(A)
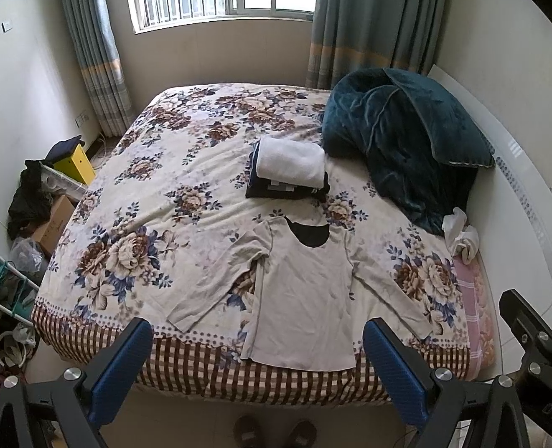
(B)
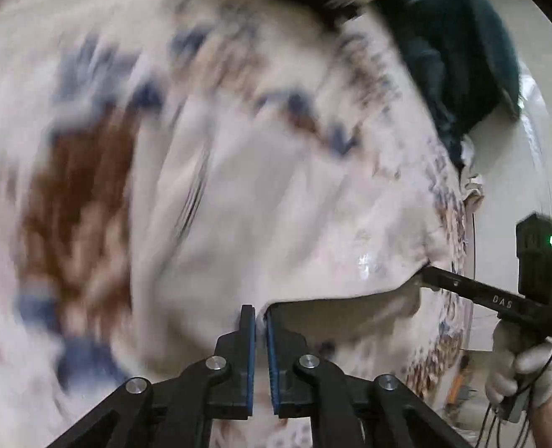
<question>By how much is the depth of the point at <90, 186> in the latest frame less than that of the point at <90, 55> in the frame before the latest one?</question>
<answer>48.9 in</answer>
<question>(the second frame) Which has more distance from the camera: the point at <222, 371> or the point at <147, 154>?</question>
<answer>the point at <147, 154></answer>
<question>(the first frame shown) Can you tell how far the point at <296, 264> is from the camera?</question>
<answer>28.6 in</answer>
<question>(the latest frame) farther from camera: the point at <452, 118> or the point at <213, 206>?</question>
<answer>the point at <452, 118></answer>
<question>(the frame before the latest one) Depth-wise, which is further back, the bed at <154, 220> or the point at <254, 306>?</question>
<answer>the bed at <154, 220></answer>
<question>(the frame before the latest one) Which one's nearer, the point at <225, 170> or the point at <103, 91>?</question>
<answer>the point at <225, 170></answer>
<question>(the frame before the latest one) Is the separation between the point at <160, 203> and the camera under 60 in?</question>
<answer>yes</answer>
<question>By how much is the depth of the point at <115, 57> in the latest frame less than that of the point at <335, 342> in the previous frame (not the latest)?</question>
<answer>18.2 in</answer>
